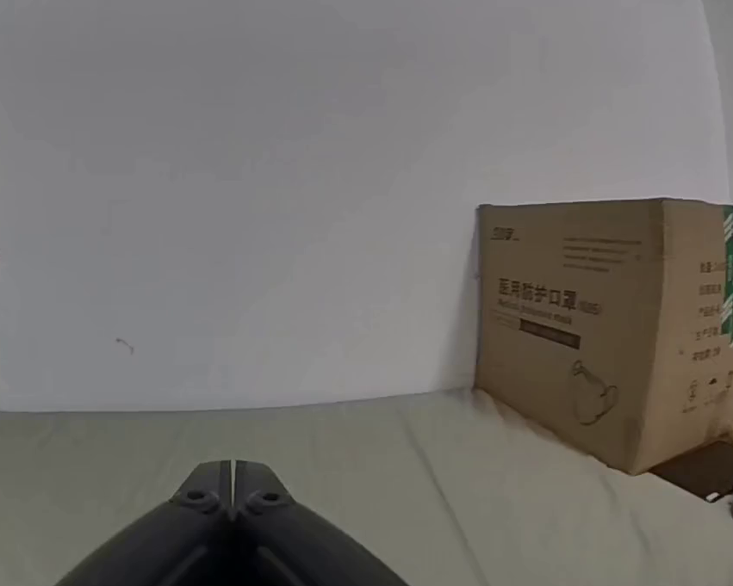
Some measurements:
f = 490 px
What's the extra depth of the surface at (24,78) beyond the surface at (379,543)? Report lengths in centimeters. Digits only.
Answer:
21.5
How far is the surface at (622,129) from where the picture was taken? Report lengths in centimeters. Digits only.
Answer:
146.0
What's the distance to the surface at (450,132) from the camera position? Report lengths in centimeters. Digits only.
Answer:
124.9
